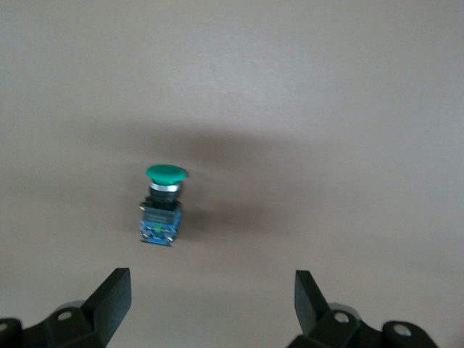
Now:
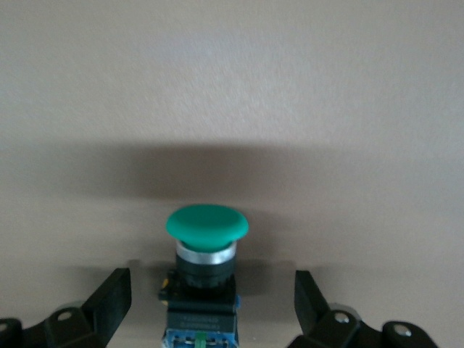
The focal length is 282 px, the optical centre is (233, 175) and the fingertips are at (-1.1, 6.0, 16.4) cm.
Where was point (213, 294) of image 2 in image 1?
[165, 206]
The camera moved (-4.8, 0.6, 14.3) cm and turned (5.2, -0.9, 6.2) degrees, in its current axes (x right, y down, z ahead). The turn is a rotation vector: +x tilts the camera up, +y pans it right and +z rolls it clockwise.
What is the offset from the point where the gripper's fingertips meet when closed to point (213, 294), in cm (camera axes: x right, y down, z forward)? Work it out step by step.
Match in image 1: (165, 206)
Lens distortion: small
Without the rotation = (165, 206) rotated by (-5.2, 0.9, -6.2) degrees = (174, 239)
Disparity in y = 239 - 294 = -55 px
Pixels from centre = 239 - 175 = 64 px
Depth = (focal length * move down - pixels from centre * move ahead) / disparity = (282 * 0.6 - 64 * 14.3) / (-55) = (169.2 - 915.2) / (-55) = -746 / (-55) = 13.6 cm
Right of the camera = (x - centre x) * depth / focal length = (213 - 233) * 13.6 / 282 = -1.0 cm
Down from the camera = (y - centre y) * depth / focal length = (294 - 175) * 13.6 / 282 = 5.7 cm
Offset = (right, down, depth) - fingertips = (-1.0, 5.7, 13.6) - (-1.1, 6.0, 16.4) = (0.1, -0.3, -2.8) cm
Between the fingers? maybe
